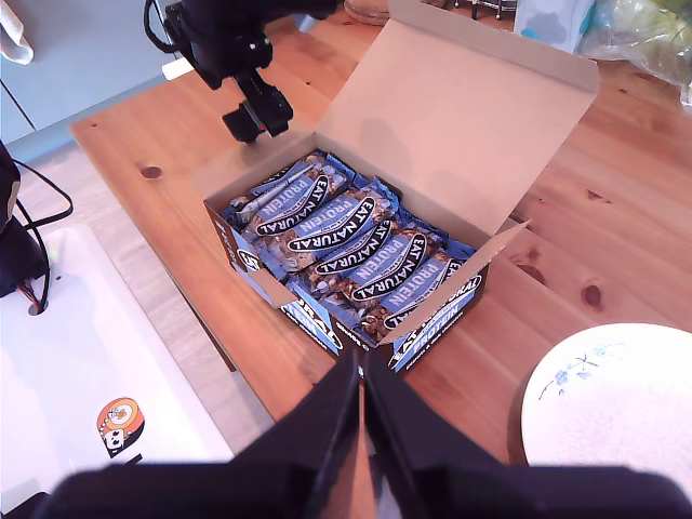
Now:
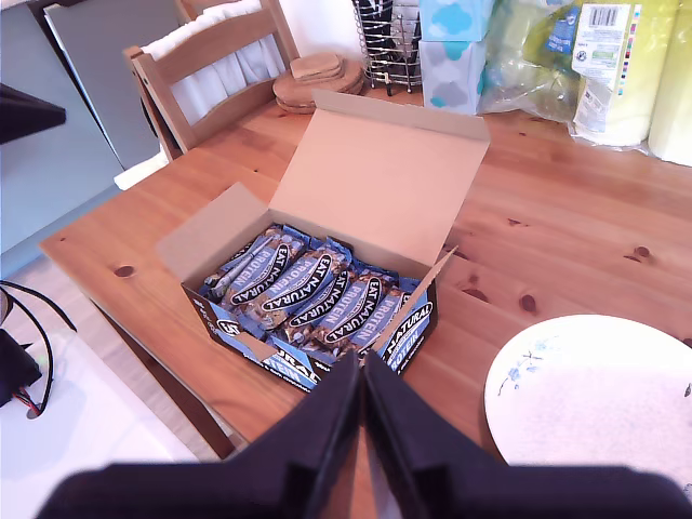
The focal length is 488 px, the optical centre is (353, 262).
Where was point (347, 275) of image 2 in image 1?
[390, 225]
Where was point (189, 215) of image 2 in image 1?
hidden
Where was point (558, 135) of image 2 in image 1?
[665, 100]
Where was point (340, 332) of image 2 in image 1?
[370, 290]
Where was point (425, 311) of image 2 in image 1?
[471, 285]
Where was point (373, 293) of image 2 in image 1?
[415, 252]
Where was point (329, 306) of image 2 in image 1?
[363, 258]
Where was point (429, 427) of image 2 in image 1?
on the gripper
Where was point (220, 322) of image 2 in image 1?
[240, 252]
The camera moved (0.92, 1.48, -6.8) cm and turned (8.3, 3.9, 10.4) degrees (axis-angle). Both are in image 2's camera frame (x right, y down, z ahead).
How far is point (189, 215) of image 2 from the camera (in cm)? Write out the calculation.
Match in image 1: hidden, so can't triangulate
Estimated depth ≈ 77.6 cm
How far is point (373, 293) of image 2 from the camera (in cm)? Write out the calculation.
Match in image 1: (415, 252)
Lens distortion: small
Corrected for the turn = (415, 252) rotated by (-8.3, -3.9, -10.4) degrees = (385, 314)
Parallax in y = 314 - 293 = 21 px
Pixels from centre = 314 - 262 = 52 px
Depth = (focal length * move down - pixels from centre * move ahead) / parallax = (488 * 1.48 - 52 * (-6.8)) / 21 = (722.24 - (-353.6)) / 21 = 1075.84 / 21 = 51.2 cm
